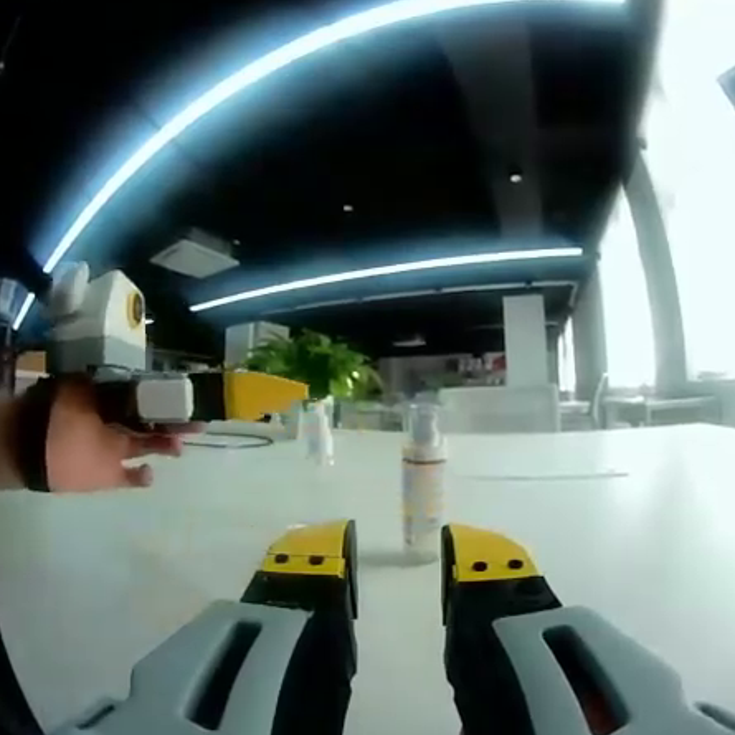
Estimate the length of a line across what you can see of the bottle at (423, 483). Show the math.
Real size ~ 3.0 cm
Edge pixels: (401, 482), (441, 484)
Size in the image = sqrt((441 - 401)**2 + (484 - 482)**2) = 40 px
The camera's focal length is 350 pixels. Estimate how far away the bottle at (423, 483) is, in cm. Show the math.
Depth = focal length * real size / size in the image = 350 * 3.0 / 40 = 26.2 cm
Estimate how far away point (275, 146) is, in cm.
221.2
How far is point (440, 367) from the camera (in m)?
5.529
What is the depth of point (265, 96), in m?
1.720
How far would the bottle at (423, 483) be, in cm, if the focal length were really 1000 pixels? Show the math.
Depth = focal length * real size / size in the image = 1000 * 3.0 / 40 = 75.0 cm
